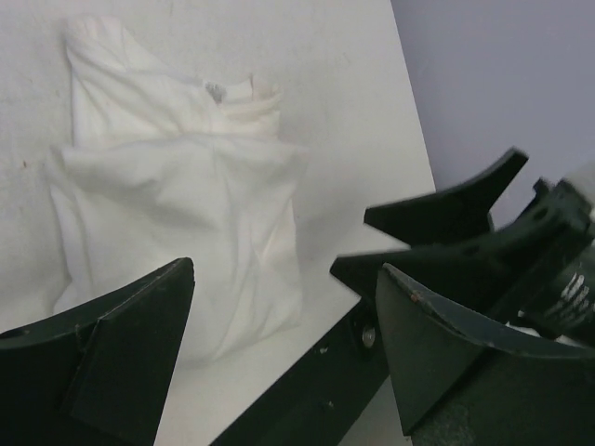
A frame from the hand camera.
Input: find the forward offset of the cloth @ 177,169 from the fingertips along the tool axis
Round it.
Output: 5 in
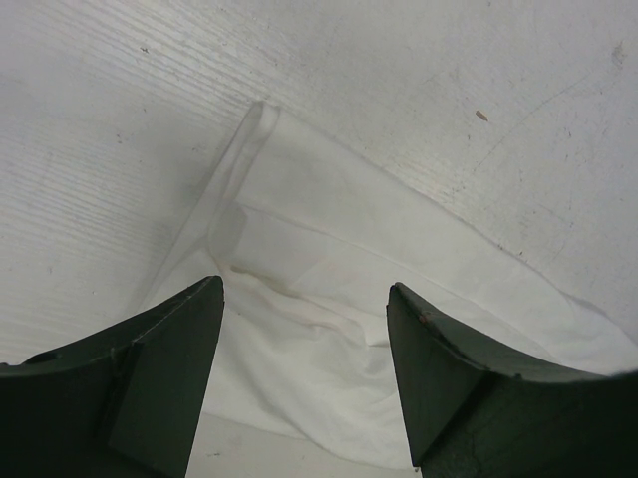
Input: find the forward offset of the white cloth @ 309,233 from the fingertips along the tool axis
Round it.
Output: 3 in
